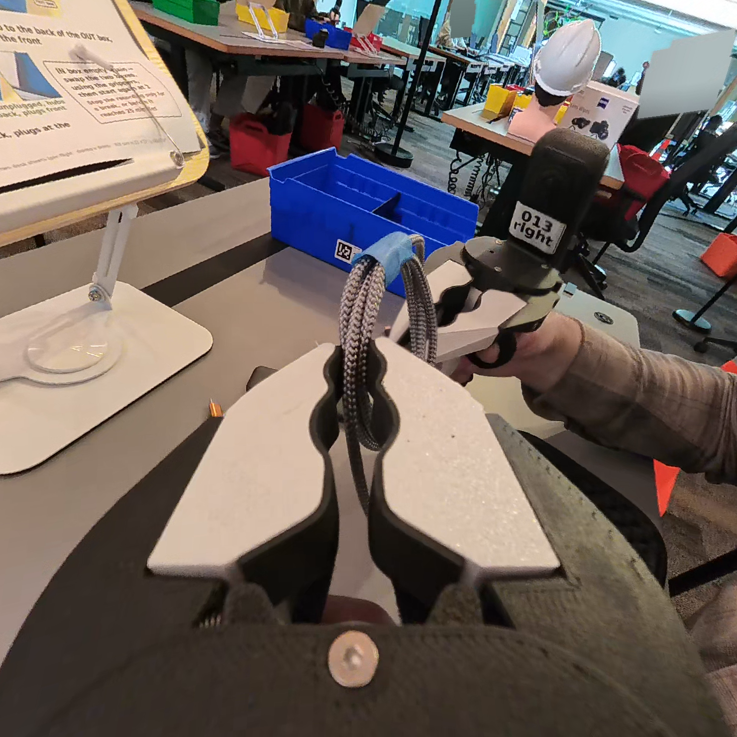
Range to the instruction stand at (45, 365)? 34.7 cm
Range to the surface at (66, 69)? 28.8 cm
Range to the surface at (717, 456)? 42.6 cm
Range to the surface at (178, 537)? 6.5 cm
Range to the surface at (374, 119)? 419.8 cm
